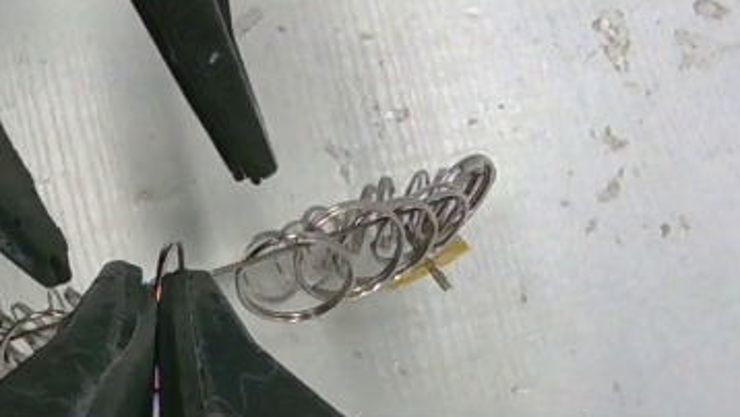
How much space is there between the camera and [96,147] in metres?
0.307

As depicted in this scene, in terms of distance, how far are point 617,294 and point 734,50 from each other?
9.0 cm

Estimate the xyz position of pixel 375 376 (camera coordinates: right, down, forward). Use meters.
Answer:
(0.000, 0.055, 0.304)

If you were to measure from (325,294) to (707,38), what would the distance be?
0.153 metres

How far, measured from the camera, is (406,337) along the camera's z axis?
306 mm

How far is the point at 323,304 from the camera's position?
0.302 metres

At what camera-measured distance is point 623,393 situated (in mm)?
309

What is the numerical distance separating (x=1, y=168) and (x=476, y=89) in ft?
0.639

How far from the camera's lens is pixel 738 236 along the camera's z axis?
317mm

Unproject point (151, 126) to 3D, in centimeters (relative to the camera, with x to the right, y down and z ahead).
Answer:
(-7.7, -2.9, 30.9)

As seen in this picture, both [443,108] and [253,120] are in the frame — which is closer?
[253,120]

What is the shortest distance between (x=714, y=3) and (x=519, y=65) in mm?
67

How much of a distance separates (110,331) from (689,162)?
0.252 metres

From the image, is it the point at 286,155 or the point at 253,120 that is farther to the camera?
the point at 286,155

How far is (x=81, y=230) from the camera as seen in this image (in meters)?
0.303

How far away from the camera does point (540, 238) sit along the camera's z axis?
31.3 cm

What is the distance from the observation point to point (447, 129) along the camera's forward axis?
0.315 meters

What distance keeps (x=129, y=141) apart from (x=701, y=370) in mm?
200

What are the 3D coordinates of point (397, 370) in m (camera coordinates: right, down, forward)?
(0.007, 0.053, 0.304)

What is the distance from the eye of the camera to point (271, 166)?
0.526ft
